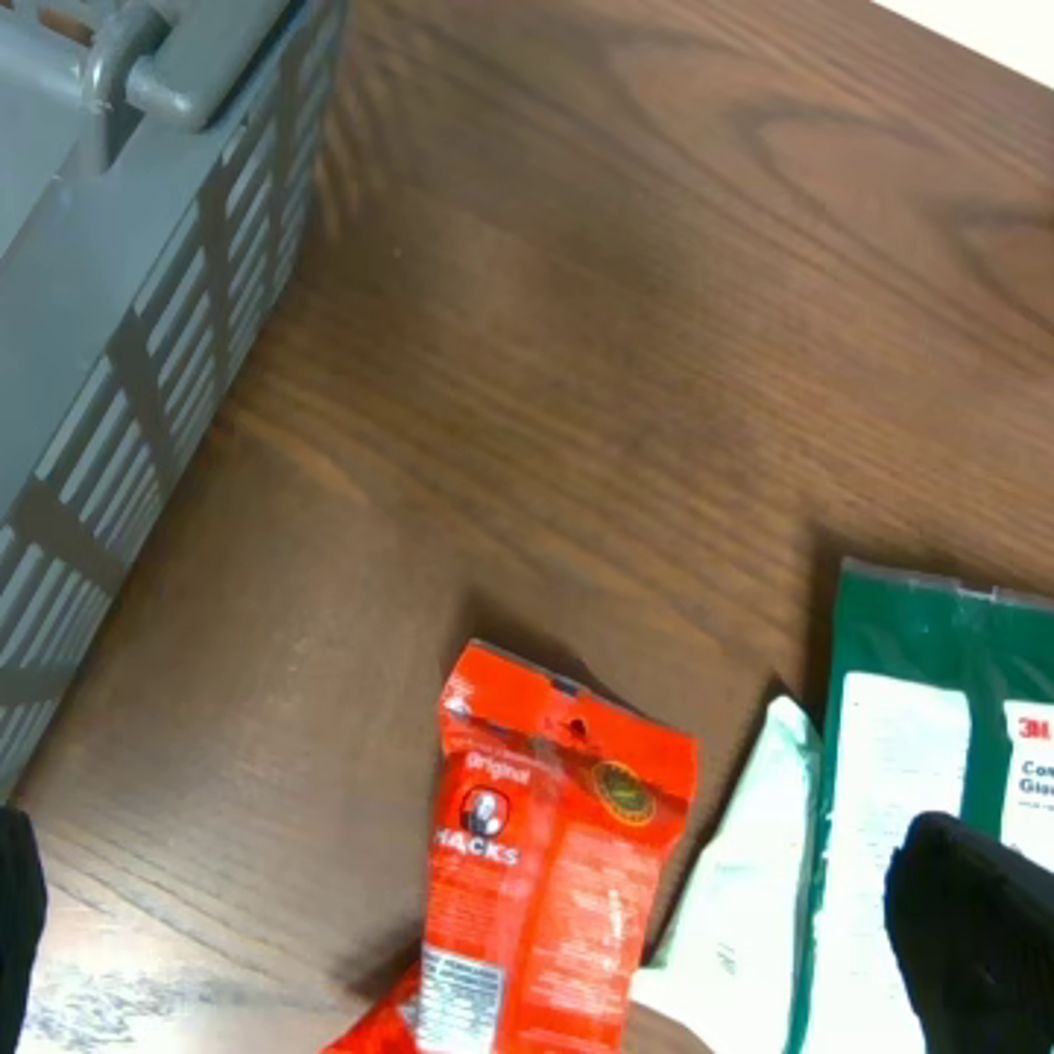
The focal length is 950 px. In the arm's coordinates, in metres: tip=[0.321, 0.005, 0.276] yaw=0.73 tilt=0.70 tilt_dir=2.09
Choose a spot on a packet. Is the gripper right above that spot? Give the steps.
Packet: pixel (572, 777)
Where the gripper would land: (324, 775)
Error right in the image: about 0.091 m
Error up in the image: about 0.001 m
Image right, in the arm's axes = (cos(yaw), sin(yaw)) = (cos(0.73), sin(0.73)) = (0.745, 0.667)
Image up, in the arm's axes = (-sin(yaw), cos(yaw)) = (-0.667, 0.745)
Move = error right * image right + error up * image up = 0.091 * (0.745, 0.667) + 0.001 * (-0.667, 0.745) = (0.067, 0.061) m
New position = tip + move = (0.321, 0.005) + (0.067, 0.061) = (0.388, 0.066) m
Distance to move = sqrt(0.067^2 + 0.061^2) = 0.091 m
Lined up (within 0.02 m)? 0.091 >= 0.02, so no
